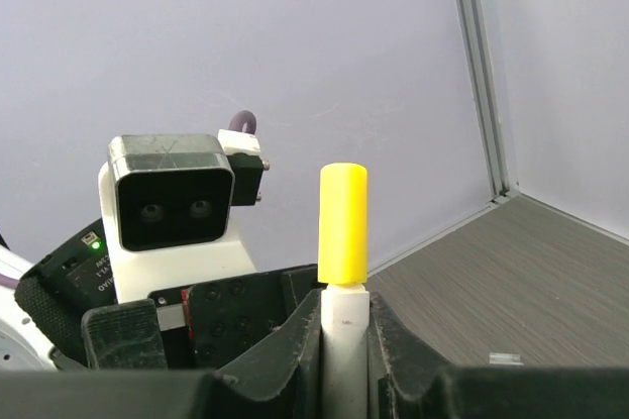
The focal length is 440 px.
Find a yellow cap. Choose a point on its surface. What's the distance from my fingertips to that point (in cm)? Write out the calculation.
Where the fingertips would meet: pixel (343, 300), depth ≈ 14.9 cm
Yellow cap: pixel (343, 176), depth ≈ 11.1 cm
Forward = object depth - fingertip depth = 11.1 - 14.9 = -3.8 cm
Right of the fingertips ≈ 0.1 cm
Down from the fingertips ≈ -3.6 cm
Total distance = √(forward² + right² + down²) = √((-3.8)² + 0.1² + (-3.6)²) = 5.2 cm
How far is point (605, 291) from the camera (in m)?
0.625
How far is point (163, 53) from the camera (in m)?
0.637
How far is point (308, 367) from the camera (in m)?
0.086
